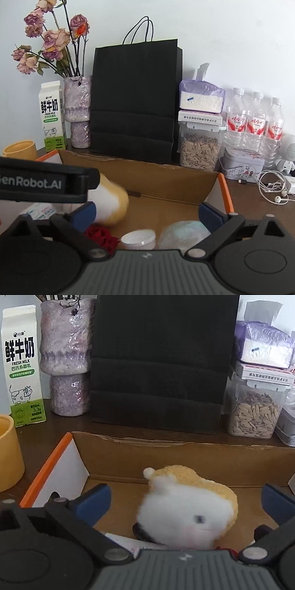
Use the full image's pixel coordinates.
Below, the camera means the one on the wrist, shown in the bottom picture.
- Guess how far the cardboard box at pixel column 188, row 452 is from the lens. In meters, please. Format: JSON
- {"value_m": 0.288}
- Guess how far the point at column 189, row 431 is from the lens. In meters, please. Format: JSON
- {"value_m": 0.455}
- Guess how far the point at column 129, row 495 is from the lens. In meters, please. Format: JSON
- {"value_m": 0.299}
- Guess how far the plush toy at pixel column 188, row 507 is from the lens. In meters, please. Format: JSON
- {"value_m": 0.203}
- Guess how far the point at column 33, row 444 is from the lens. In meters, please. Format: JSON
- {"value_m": 0.394}
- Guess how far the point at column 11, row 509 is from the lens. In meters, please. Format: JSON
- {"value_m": 0.083}
